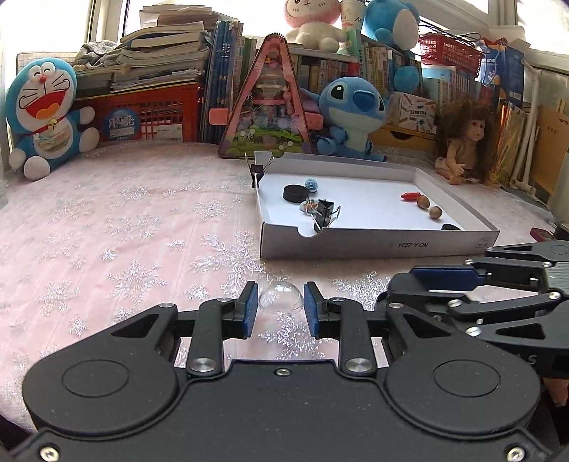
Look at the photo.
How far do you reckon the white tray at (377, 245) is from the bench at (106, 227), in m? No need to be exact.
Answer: 0.27
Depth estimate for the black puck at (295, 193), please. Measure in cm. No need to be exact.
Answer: 32
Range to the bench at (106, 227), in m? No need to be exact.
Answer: 0.24
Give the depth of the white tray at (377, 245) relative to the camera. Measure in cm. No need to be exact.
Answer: 23
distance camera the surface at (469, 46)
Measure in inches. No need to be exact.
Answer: 21
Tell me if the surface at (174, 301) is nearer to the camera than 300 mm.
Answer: Yes.
